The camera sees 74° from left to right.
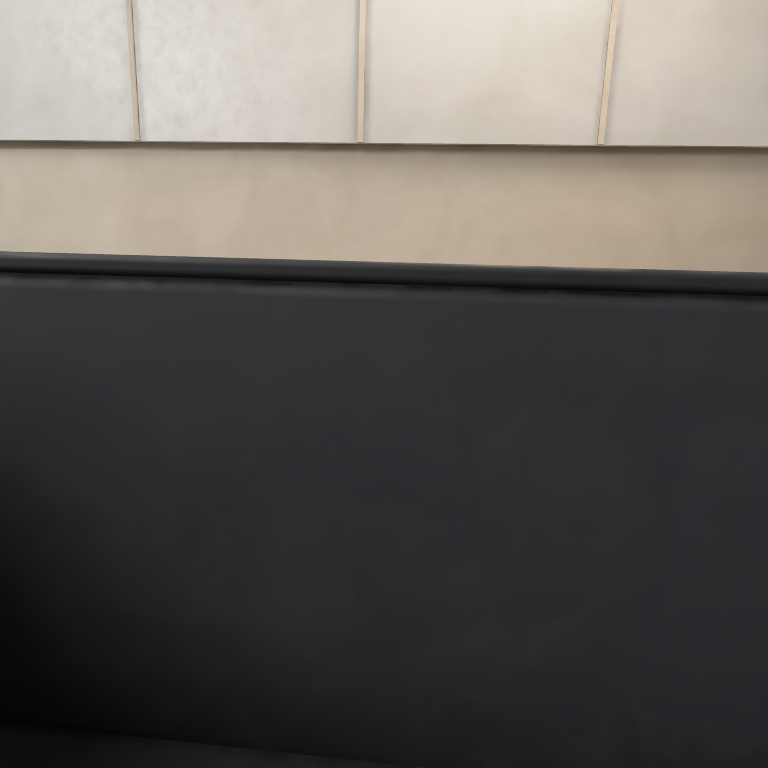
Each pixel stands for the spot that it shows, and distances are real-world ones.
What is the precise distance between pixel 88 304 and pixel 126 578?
116 mm

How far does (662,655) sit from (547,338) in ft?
0.449

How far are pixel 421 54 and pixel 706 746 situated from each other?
2.418m

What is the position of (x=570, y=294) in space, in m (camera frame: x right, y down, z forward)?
(0.066, -0.032, 0.181)

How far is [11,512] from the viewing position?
0.710 feet

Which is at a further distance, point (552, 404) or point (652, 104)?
point (652, 104)

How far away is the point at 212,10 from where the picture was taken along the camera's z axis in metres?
2.134

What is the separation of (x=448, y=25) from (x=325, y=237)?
3.235 feet

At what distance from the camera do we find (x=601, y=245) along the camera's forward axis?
2237mm

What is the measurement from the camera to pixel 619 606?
200mm

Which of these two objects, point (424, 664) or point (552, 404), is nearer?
point (552, 404)

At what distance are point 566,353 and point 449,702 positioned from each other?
155 mm

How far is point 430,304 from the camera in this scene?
0.603 feet

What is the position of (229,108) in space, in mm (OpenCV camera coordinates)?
(-671, -1196, 2205)

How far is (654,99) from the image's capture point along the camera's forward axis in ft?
6.741

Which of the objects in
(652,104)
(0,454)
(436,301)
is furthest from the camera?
(652,104)

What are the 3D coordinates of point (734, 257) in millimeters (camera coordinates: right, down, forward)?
(1518, -548, 2199)

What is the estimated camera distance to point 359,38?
2.097m

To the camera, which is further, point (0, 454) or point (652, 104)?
point (652, 104)

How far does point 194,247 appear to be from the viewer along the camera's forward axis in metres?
2.397

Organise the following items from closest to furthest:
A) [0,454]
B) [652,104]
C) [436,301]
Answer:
[436,301] → [0,454] → [652,104]

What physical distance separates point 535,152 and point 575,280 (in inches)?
90.66

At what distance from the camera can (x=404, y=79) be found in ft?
6.960
